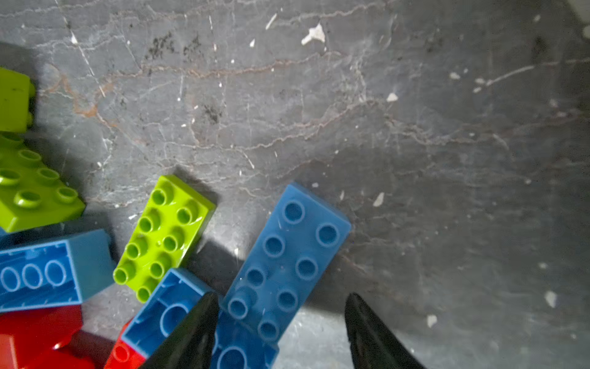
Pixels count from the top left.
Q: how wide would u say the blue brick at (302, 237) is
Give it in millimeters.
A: ~32 millimeters.
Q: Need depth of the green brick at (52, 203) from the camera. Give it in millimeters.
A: ~114 millimeters.
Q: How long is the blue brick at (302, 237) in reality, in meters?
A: ~0.067 meters.
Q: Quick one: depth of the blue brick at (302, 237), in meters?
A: ~0.090 meters.
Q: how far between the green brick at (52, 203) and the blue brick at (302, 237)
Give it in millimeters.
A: ~138 millimeters.
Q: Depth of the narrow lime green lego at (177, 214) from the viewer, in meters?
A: ~0.104 meters.
